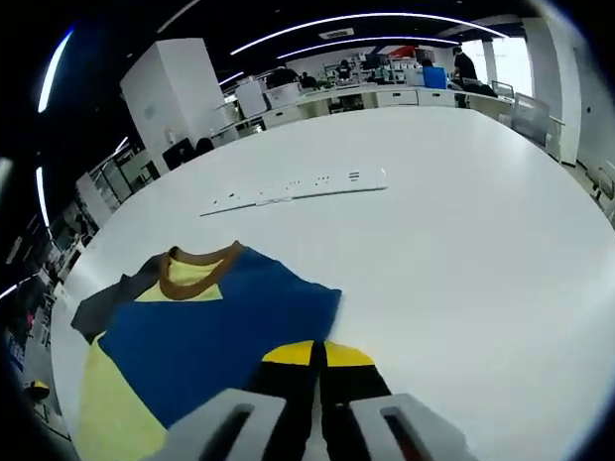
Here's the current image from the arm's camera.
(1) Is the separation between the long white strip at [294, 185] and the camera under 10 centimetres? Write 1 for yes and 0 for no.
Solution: 0
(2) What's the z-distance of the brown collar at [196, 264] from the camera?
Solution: 21.5 centimetres
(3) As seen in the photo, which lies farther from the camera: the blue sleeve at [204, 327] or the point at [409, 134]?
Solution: the point at [409, 134]
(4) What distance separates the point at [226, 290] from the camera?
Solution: 16.9 centimetres
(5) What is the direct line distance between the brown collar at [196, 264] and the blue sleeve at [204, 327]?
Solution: 9.2 centimetres
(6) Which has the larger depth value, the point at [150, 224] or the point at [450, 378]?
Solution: the point at [150, 224]
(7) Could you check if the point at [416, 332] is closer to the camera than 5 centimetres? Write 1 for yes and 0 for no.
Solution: 0
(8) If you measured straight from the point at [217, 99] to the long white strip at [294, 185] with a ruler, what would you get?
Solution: 305.6 centimetres
